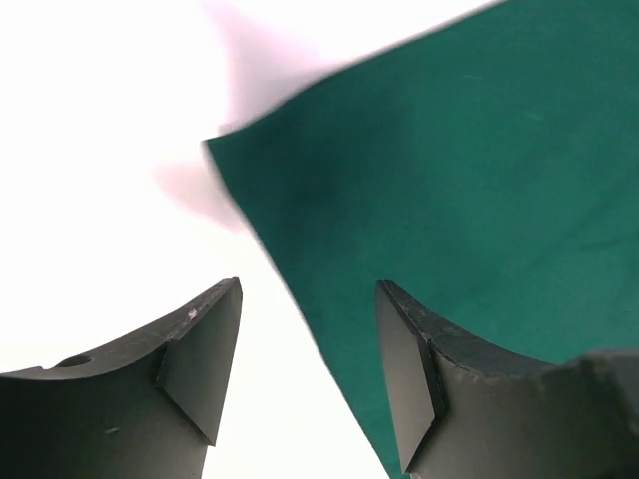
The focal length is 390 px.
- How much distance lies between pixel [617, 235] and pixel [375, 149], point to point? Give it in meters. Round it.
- 0.12 meters
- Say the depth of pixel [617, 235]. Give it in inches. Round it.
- 7 inches
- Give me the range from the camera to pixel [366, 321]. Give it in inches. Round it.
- 8 inches
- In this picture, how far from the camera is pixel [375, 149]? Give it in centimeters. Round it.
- 15 centimeters
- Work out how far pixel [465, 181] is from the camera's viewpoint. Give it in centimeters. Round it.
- 16 centimeters
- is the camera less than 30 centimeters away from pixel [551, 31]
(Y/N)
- Y
